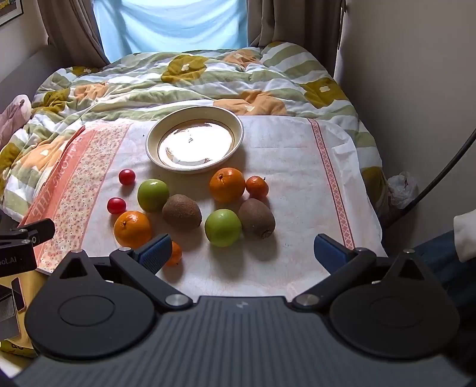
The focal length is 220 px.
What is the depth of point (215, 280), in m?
0.292
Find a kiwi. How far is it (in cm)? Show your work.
Position in the image: (256, 218)
Opposite edges: (241, 223), (272, 213)
Size in pixels = sqrt((272 - 241)^2 + (223 - 213)^2) = 33 px
Physical size: about 4.7 cm
Distance = focal length * physical size / size in pixels = 220 * 4.7 / 33 = 31.3 cm
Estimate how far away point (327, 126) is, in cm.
48.1
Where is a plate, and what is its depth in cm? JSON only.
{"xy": [192, 140], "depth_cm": 46.2}
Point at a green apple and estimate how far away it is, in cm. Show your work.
Position in the image: (222, 223)
Opposite edges: (214, 211), (231, 244)
Size in pixels = sqrt((231 - 214)^2 + (244 - 211)^2) = 37 px
Physical size: about 5.2 cm
Distance = focal length * physical size / size in pixels = 220 * 5.2 / 37 = 30.9 cm
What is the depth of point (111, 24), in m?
1.179
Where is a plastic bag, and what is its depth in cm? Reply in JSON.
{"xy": [402, 186], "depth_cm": 70.8}
